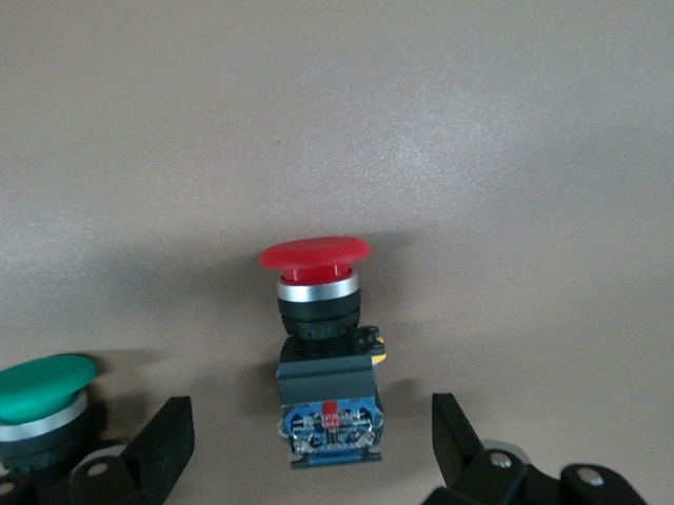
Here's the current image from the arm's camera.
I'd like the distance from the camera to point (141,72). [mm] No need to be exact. Around 154 millimeters.
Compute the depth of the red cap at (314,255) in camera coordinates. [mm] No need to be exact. Around 145 millimeters.
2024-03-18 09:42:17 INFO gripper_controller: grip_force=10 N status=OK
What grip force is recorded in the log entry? The recorded grip force is 10 N.
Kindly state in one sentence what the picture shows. The picture shows a red-topped and a green-topped push-button switch resting on a light grey surface, with black gripper parts visible along the lower edge.
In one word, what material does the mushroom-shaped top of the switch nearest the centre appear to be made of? Plastic
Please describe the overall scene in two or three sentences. Two push-button switches lie on a plain, light grey surface: one with a red mushroom-shaped top near the centre, and one with a green top at the left edge. Black gripper parts with visible fasteners extend into the view from the bottom. A soft reflection of light appears on the surface in the upper part of the view.
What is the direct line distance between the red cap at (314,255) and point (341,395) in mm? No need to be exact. Around 50 millimeters.
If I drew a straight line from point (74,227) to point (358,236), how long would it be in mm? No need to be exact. Around 113 millimeters.
